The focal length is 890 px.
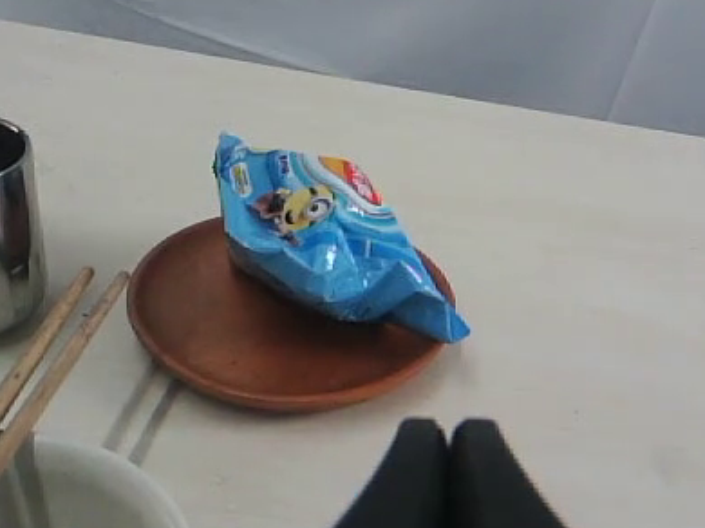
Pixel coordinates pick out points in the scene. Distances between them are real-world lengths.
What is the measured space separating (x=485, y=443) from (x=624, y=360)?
13.87 inches

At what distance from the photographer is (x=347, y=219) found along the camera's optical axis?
39.4 cm

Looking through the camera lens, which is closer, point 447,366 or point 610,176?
point 447,366

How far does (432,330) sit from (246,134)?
24.8 centimetres

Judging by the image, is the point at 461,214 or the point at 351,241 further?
the point at 461,214

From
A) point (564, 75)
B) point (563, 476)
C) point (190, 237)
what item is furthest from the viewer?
point (564, 75)

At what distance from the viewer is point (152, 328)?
0.406 meters

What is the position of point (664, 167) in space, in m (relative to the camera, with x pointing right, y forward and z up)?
(0.226, 0.632, 0.070)

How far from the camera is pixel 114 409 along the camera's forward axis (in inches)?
14.72

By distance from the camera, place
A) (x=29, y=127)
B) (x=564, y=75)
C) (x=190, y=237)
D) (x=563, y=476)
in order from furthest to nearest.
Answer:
(x=564, y=75)
(x=29, y=127)
(x=190, y=237)
(x=563, y=476)

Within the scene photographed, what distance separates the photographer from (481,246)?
515mm

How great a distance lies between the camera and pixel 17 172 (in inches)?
14.76

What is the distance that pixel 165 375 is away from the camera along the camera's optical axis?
393 millimetres

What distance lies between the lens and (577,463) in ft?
1.221

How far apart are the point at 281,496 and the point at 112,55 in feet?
1.491

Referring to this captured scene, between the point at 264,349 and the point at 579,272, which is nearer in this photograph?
the point at 264,349

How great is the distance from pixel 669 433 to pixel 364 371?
0.141 meters

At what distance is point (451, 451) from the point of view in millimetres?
105

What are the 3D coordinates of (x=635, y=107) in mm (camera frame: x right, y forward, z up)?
(295, 911, 163)

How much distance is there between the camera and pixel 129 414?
1.219 feet

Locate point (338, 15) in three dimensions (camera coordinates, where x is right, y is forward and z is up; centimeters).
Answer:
(-1.4, 99.3, 27.6)

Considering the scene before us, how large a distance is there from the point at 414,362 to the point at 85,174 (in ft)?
0.802

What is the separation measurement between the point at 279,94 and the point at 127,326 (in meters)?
0.295
